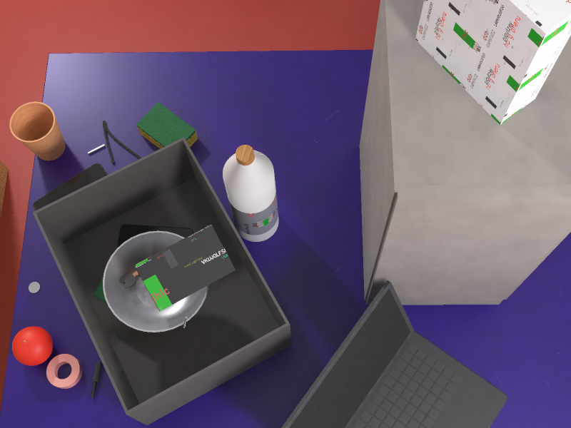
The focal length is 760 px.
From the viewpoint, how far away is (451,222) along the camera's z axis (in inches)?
40.50

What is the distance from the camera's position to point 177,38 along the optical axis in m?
2.415

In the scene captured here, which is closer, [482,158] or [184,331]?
[482,158]

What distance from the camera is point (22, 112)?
150.6 centimetres

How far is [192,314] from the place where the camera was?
52.52 inches

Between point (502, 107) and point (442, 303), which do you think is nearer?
point (502, 107)

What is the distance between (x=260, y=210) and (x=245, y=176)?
0.379 ft

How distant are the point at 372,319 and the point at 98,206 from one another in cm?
56.3

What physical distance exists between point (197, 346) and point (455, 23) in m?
0.785

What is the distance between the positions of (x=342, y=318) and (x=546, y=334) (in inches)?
14.96

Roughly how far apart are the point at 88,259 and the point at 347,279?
506 millimetres

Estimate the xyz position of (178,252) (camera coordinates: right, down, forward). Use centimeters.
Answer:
(-18.4, 6.5, 130.7)

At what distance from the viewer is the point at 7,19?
2.457 metres

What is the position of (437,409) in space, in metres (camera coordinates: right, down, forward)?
(0.273, 0.351, 1.364)

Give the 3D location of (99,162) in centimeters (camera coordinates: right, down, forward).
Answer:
(-38.3, -10.7, 157.2)

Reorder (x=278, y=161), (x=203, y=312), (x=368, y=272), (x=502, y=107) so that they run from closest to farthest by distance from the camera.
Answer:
(x=502, y=107) → (x=368, y=272) → (x=203, y=312) → (x=278, y=161)

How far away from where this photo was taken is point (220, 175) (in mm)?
1554

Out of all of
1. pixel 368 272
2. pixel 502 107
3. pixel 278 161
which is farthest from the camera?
pixel 278 161

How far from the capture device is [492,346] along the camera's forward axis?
141.4cm

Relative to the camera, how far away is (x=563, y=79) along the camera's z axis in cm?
100.5

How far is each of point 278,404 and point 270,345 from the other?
12.9cm

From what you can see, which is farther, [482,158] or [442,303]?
[442,303]

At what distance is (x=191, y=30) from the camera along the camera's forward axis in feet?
7.953
